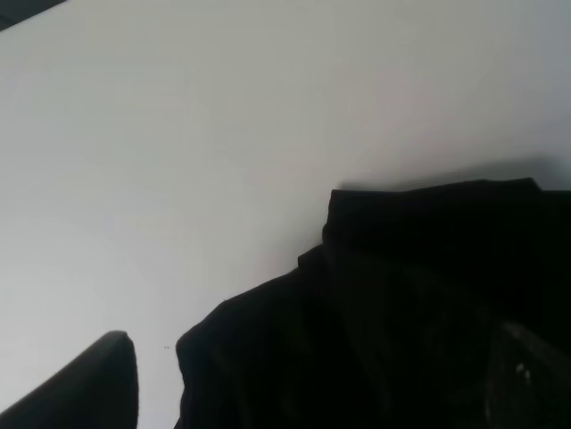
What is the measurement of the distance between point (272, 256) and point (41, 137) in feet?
0.462

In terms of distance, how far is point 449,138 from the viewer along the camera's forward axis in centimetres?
29.0

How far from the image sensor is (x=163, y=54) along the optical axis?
29.1 centimetres

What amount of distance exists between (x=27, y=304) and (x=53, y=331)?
2.1cm

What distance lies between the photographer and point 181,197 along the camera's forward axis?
297 mm

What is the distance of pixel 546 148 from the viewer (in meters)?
0.289

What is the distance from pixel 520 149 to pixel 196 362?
0.197 m

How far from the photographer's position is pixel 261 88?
0.952ft

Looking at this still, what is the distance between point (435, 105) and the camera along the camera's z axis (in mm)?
289

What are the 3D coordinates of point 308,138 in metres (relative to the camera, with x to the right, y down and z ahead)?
(0.013, -0.039, 0.293)

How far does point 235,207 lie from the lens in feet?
0.974

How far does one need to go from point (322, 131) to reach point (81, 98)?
0.429 feet

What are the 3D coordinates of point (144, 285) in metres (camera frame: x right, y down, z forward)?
(-0.078, 0.041, 0.301)

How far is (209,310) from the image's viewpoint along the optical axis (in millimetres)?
302

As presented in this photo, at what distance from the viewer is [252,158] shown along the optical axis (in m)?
0.294

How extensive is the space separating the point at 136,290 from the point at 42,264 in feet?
0.175

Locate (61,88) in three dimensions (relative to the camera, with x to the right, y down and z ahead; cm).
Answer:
(-12.0, -6.6, 29.4)

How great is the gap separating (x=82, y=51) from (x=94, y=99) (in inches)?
1.02
